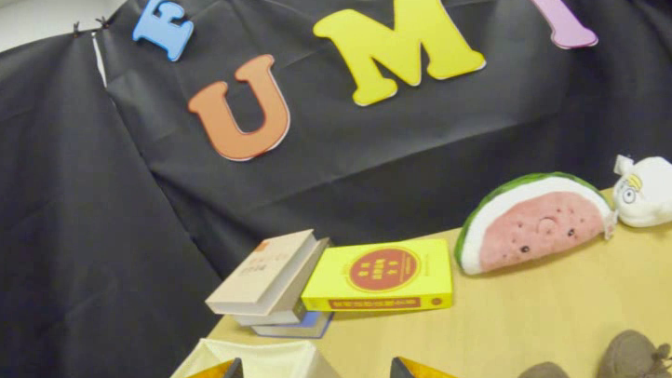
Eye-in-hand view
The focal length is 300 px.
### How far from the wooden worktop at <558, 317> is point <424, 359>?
8.5 in.

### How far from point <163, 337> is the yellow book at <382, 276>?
32.5 in.

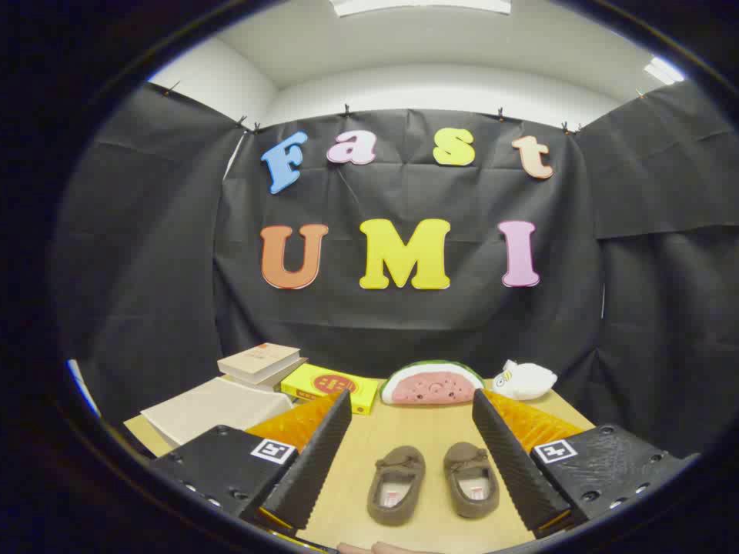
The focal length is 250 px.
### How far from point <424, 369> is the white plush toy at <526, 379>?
11.7 in.

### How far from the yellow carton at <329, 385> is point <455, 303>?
22.7 in.

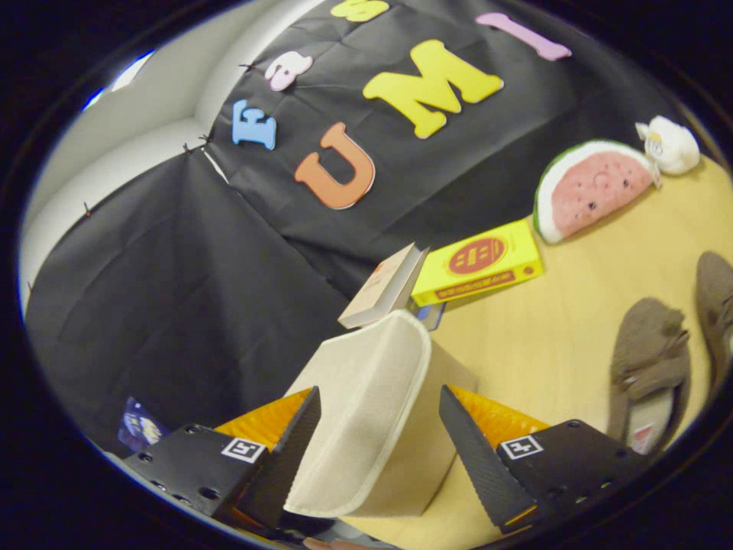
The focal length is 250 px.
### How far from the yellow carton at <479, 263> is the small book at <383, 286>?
8.5 in.

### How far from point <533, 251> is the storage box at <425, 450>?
15.4 in.

